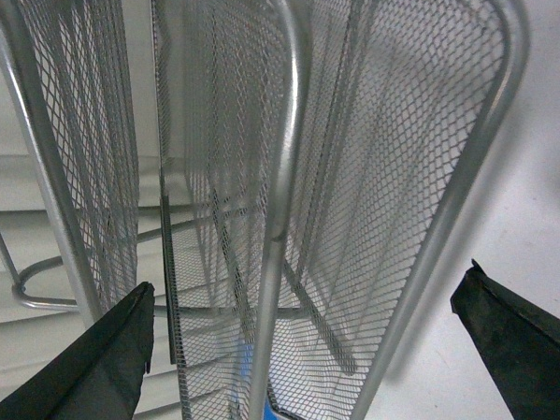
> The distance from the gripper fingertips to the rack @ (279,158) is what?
3.5 cm.
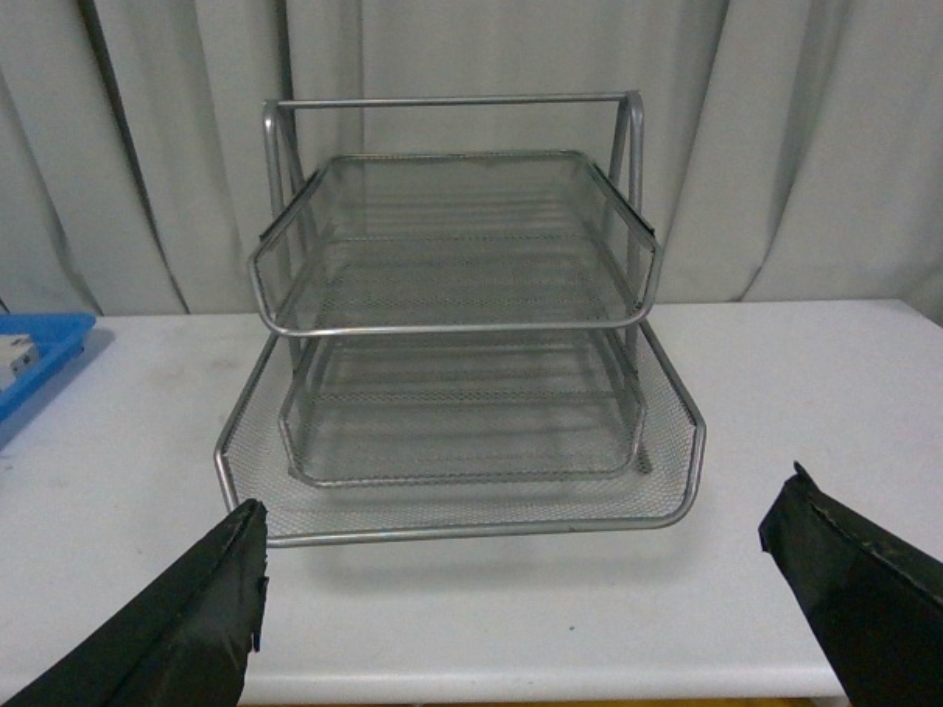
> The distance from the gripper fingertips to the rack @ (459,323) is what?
29.1 cm.
